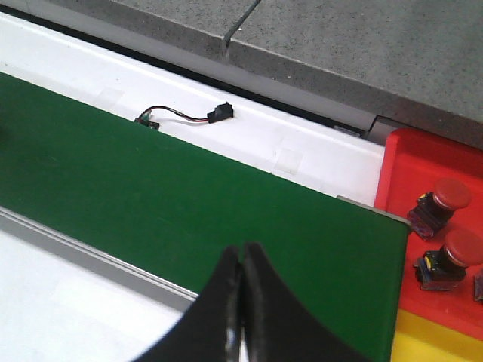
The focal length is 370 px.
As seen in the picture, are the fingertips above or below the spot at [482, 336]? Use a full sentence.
In the picture, the fingertips are above the spot at [482, 336].
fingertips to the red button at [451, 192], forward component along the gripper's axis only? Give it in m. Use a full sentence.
The red button at [451, 192] lies ahead of the gripper tips, along the gripper axis, by 0.265 m.
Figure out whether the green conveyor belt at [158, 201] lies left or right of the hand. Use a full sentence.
In the photo, the green conveyor belt is found to the left of the gripper.
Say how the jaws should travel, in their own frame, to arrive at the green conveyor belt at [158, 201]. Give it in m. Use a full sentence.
In the gripper's own frame, the offset from the fingertips to the green conveyor belt at [158, 201] is 0.083 m to the left, 0.084 m down and 0.234 m forward.
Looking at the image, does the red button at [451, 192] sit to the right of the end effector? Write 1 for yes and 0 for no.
1
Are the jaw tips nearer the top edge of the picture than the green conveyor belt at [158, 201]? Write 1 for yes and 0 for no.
0.
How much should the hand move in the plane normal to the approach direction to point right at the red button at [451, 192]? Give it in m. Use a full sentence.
In the tool frame, pointing the fingers straight at the red button at [451, 192] calls for a shift of 0.218 m to the right and 0.087 m down.
